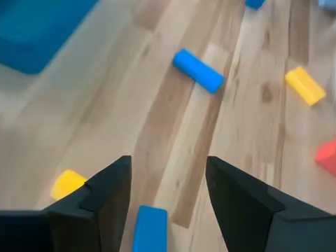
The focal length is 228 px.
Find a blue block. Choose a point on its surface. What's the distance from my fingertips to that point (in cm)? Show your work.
Where the fingertips would meet: at (173, 167), depth ≈ 11.0 cm
Blue block: at (148, 227), depth ≈ 21.8 cm
Forward = object depth − fingertip depth = 21.8 − 11.0 = 10.8 cm
Right of the fingertips ≈ -1.3 cm
Down from the fingertips ≈ 7.7 cm
Distance = √(forward² + right² + down²) = √(10.8² + (-1.3)² + 7.7²) = 13.3 cm
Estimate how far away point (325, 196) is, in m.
0.29
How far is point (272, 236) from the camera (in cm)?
5.9
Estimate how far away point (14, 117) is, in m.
0.25
